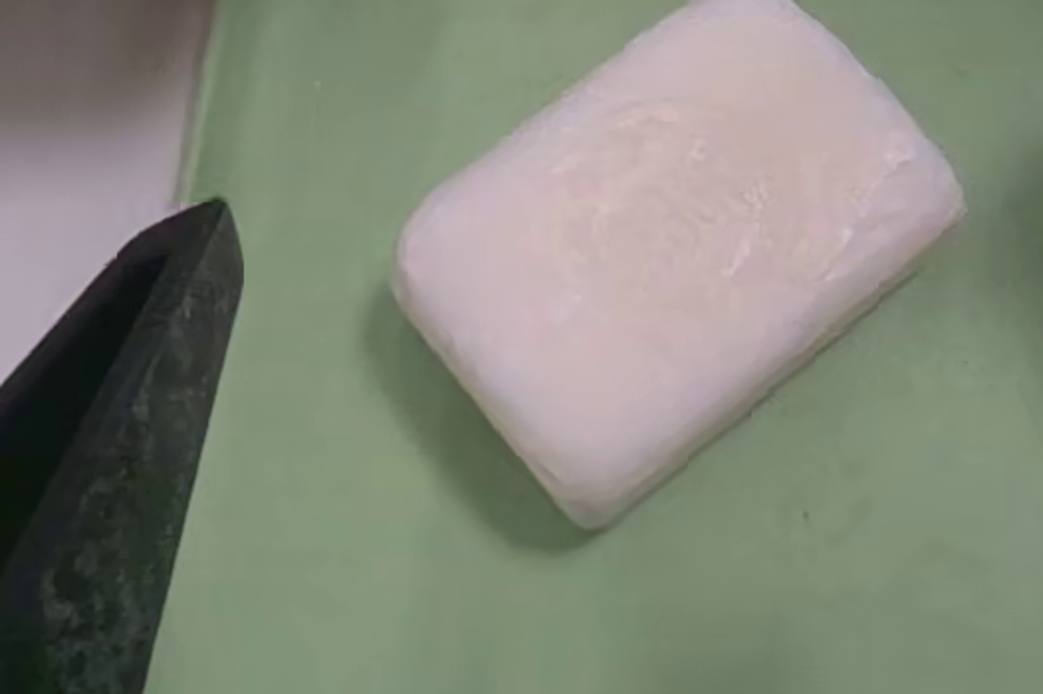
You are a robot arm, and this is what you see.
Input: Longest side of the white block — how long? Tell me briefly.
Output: Roughly 8.5 centimetres at its longest.
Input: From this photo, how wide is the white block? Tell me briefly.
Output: The white block: about 6.0 centimetres.
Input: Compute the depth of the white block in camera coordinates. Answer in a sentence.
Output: The white block sits about 20.9 centimetres away.
